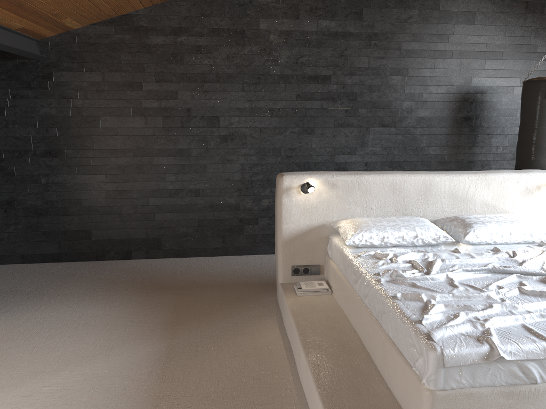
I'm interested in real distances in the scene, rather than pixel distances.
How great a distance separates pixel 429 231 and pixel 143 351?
7.30 ft

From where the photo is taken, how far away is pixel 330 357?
2.76m

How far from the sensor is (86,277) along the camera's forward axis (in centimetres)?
466

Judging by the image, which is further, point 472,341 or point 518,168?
point 518,168

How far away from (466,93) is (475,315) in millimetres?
3720

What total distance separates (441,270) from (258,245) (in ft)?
8.77

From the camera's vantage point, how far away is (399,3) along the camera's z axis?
5069 mm

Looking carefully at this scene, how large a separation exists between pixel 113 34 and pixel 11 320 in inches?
112

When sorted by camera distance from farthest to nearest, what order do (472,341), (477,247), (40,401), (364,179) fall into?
1. (364,179)
2. (477,247)
3. (40,401)
4. (472,341)

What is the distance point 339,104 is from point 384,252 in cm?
233

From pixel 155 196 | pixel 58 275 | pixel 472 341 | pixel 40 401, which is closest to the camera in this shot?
pixel 472 341

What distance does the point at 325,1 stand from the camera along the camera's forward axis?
4961 mm

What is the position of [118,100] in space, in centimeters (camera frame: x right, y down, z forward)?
(-159, -106, 487)

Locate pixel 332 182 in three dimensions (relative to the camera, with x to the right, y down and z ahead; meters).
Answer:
(0.49, -0.17, 3.85)

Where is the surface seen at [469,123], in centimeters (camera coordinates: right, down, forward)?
(226, -92, 544)

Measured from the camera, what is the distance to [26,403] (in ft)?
8.73

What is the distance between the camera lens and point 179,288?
4.37m

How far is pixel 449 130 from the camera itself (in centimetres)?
542

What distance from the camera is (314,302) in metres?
3.55

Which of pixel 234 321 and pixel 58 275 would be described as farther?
pixel 58 275

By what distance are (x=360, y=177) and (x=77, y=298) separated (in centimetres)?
266

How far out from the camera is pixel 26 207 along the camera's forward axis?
4.95m

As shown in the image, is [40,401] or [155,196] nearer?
[40,401]
